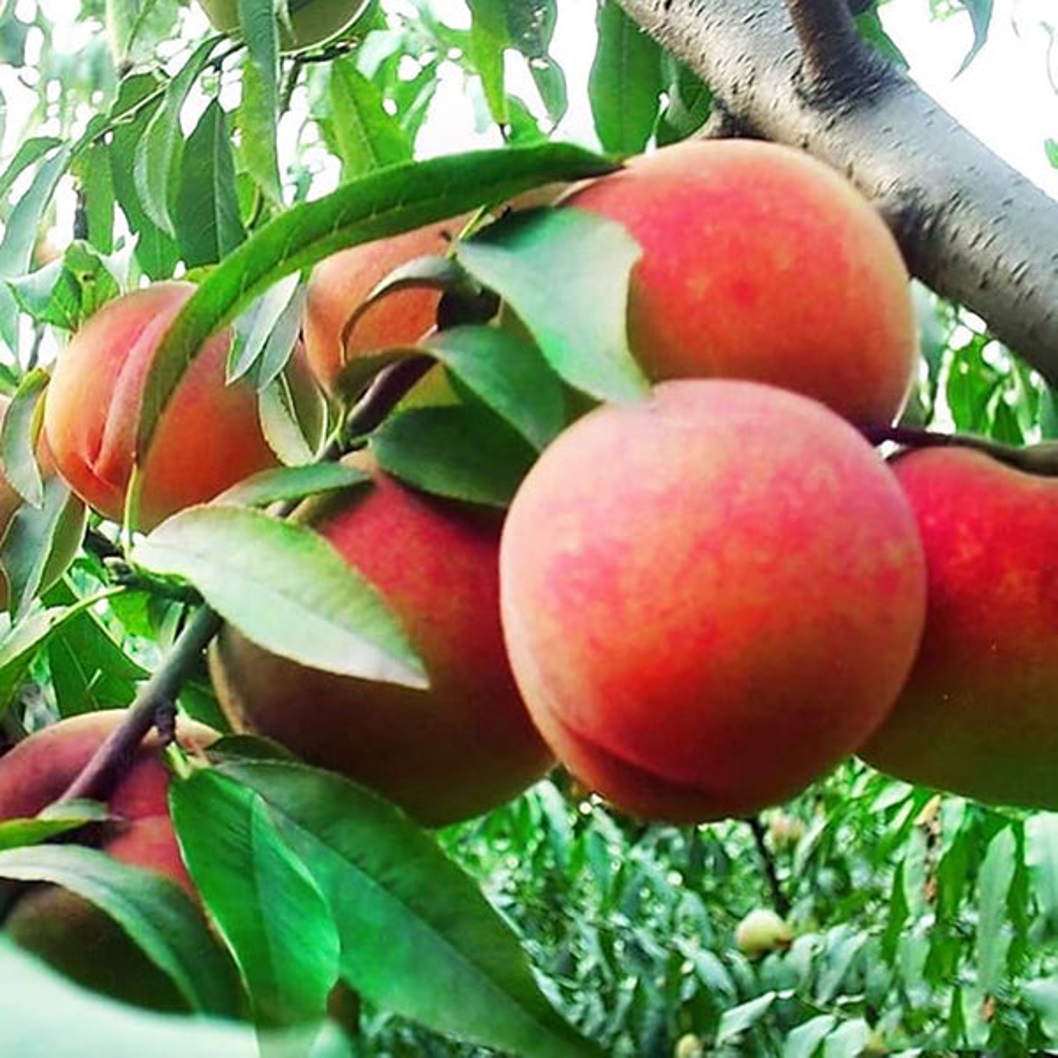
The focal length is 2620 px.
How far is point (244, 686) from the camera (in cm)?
51.7
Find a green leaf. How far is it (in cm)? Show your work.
Position in the image: (341, 231)
Edge pixels: (147, 379), (573, 147)
Span in the image = sqrt((573 - 147)^2 + (379 - 147)^2) = 485 px
Real span: about 9.3 cm
Depth = focal length * real span / span in the image = 2620 * 9.3 / 485 = 50.2 cm
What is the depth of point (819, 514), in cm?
44.1
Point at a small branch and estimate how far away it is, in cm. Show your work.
Position in the image: (145, 711)
Edge pixels: (73, 799), (214, 614)
Span in the image = sqrt((214 - 73)^2 + (799 - 614)^2) = 233 px
Real span: about 4.5 cm
Depth = focal length * real span / span in the image = 2620 * 4.5 / 233 = 50.6 cm
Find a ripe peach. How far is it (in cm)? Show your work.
Position in the image: (709, 596)
Edge pixels: (632, 812), (787, 392)
Span in the image = sqrt((787 - 632)^2 + (812 - 392)^2) = 448 px
Real span: about 7.6 cm
Depth = focal length * real span / span in the image = 2620 * 7.6 / 448 = 44.4 cm
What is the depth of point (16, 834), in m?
0.467
